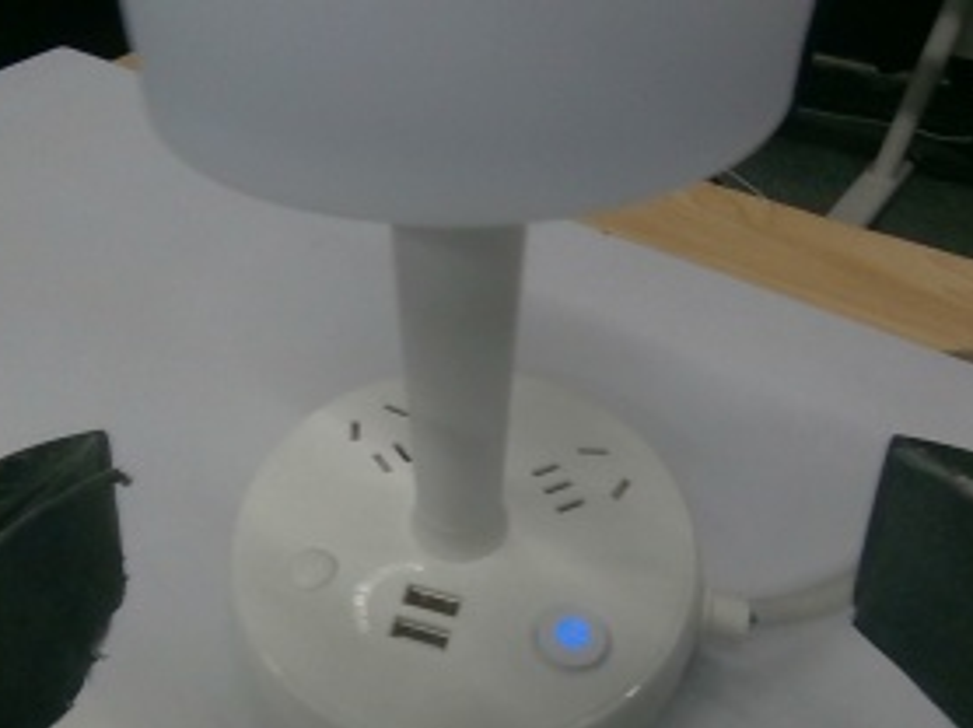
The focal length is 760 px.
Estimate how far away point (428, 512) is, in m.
0.177
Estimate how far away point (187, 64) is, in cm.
8.4
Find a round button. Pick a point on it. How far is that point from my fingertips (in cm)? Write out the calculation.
Where the fingertips would meet: pixel (468, 463), depth ≈ 11.2 cm
Round button: pixel (572, 635), depth ≈ 16.6 cm
Forward = object depth - fingertip depth = 16.6 - 11.2 = 5.4 cm
Right of the fingertips ≈ 2.7 cm
Down from the fingertips ≈ 4.1 cm
Total distance = √(forward² + right² + down²) = √(5.4² + 2.7² + 4.1²) = 7.3 cm
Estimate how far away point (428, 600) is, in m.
0.176
